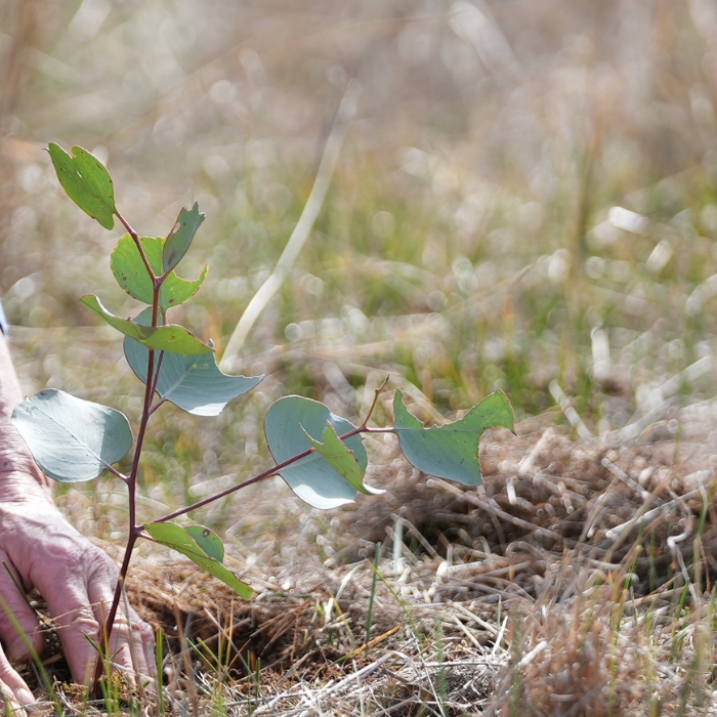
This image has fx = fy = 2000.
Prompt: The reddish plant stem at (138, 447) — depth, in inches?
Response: 44.8 inches

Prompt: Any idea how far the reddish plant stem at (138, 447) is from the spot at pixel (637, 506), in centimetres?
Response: 44.8 centimetres

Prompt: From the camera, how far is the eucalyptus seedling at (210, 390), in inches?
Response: 43.6 inches

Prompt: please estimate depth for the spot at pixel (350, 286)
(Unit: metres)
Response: 2.098 metres

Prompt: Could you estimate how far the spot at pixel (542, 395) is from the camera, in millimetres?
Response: 1789 millimetres

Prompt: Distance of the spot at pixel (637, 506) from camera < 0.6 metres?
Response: no

